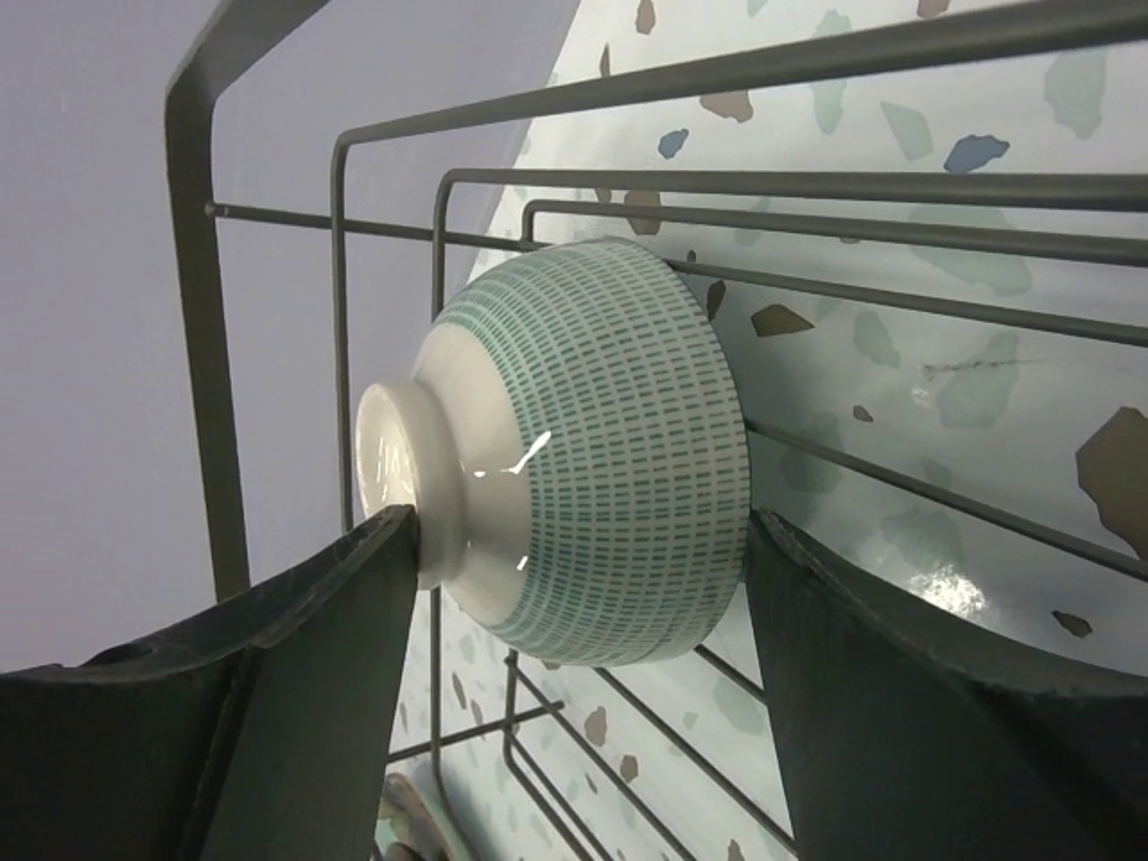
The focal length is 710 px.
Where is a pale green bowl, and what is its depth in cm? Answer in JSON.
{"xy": [591, 449], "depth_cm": 12.8}
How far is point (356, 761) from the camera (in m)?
0.100
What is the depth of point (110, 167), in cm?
22.7
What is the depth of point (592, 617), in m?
0.137
